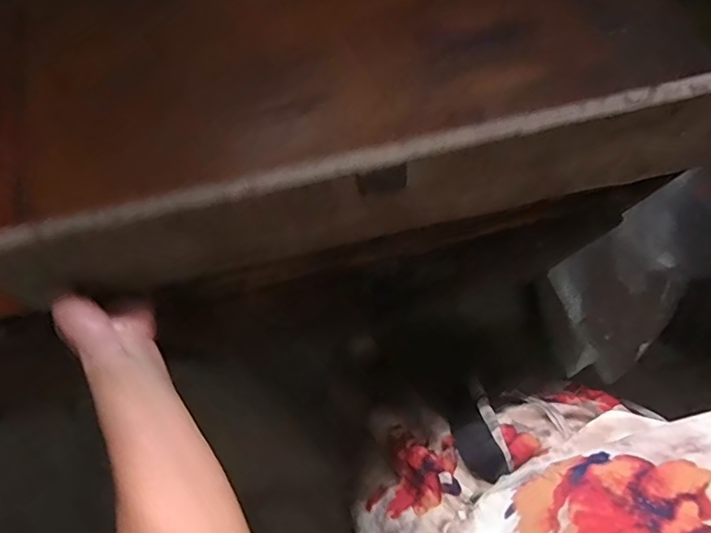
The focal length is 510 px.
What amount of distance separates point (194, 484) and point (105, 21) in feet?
1.918

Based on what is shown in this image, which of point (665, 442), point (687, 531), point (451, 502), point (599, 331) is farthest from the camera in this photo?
point (599, 331)

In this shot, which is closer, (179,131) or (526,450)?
(526,450)

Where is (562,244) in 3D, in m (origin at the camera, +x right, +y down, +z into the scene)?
(0.351, -0.037, 0.857)

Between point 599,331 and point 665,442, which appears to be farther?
point 599,331

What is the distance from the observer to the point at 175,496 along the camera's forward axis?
352 millimetres

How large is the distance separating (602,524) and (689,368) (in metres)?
1.252

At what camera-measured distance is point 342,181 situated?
447 millimetres

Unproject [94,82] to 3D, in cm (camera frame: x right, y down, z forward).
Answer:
(-34.0, -24.0, 65.8)

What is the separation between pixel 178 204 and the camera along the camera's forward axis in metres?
0.433

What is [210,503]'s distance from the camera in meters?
0.357

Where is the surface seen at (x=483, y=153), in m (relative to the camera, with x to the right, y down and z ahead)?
(0.114, -0.101, 0.454)

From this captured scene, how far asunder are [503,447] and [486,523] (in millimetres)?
201

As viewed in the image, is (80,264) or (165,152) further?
(165,152)

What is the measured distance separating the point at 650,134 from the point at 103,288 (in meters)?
0.543

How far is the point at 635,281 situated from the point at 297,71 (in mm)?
758

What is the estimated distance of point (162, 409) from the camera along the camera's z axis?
0.396m

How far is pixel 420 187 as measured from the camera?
0.473 metres

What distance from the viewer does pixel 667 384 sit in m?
1.298

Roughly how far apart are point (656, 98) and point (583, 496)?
0.365 metres

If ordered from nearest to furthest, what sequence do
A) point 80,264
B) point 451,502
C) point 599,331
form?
point 451,502, point 80,264, point 599,331

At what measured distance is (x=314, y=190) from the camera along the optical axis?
45.0 centimetres

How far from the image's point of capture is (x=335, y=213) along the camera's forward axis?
0.477 metres
